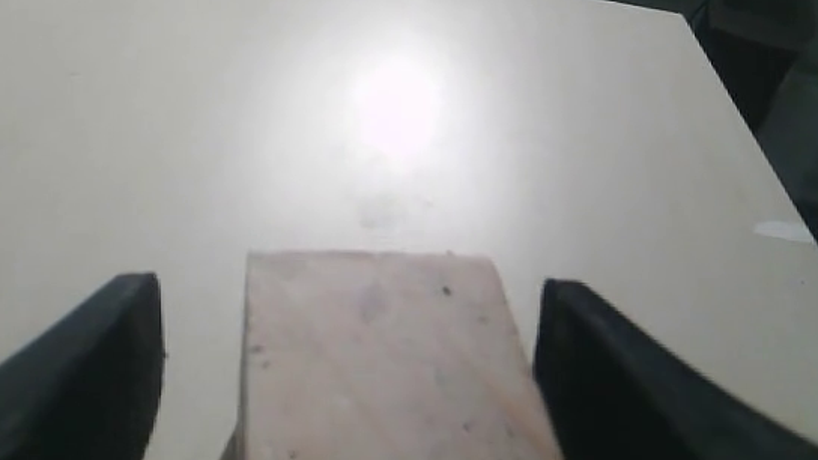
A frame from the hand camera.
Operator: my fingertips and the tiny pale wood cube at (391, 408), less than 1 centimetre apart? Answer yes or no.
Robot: No
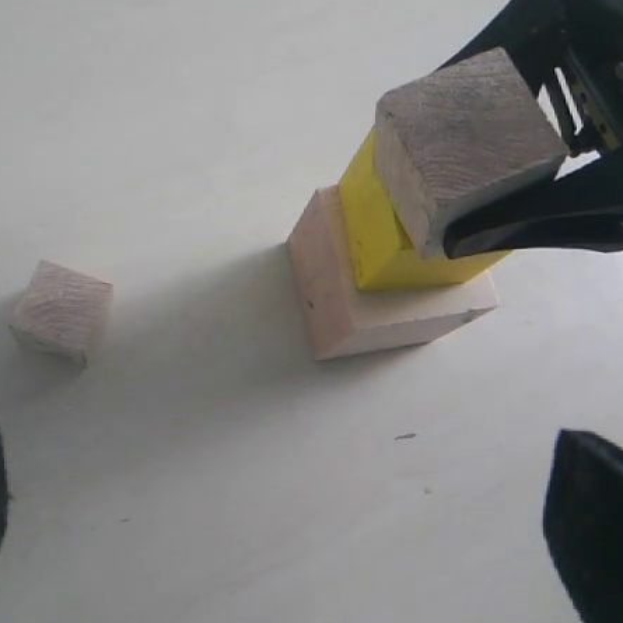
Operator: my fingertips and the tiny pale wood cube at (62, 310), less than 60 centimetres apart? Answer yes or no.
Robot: Yes
